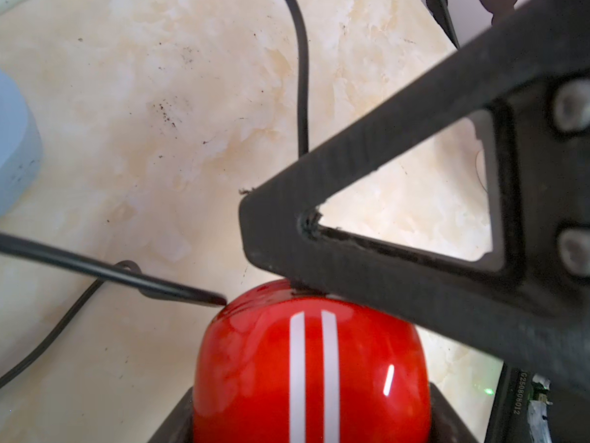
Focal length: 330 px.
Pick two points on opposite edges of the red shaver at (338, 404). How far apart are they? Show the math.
Real size ≈ 5.1 cm
Endpoints: (194, 404), (430, 404)
Size in pixels = 430 - 194 = 236 px
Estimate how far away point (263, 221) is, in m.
0.073
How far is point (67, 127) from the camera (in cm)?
15.1
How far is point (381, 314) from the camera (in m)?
0.073
